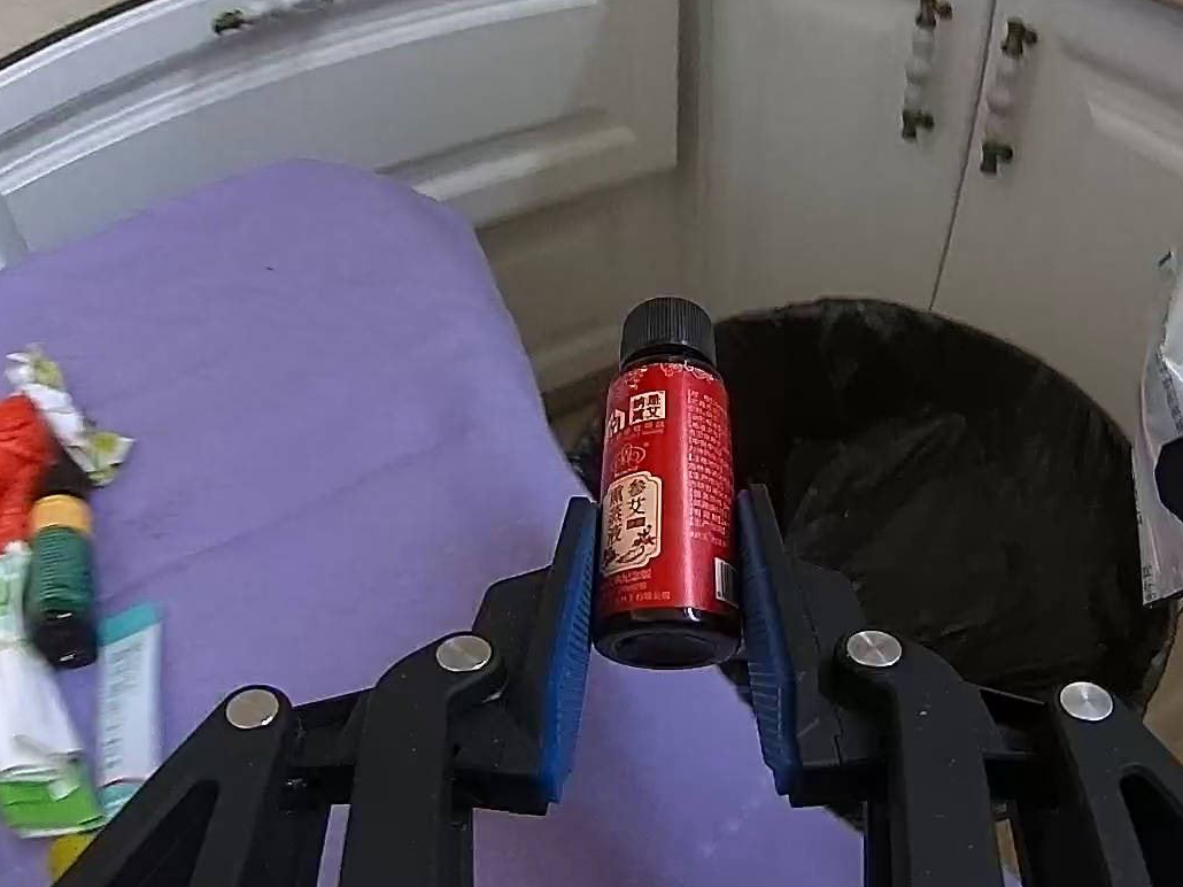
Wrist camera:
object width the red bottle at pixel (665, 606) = 2.1 centimetres
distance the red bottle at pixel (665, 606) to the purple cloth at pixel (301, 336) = 19.9 centimetres
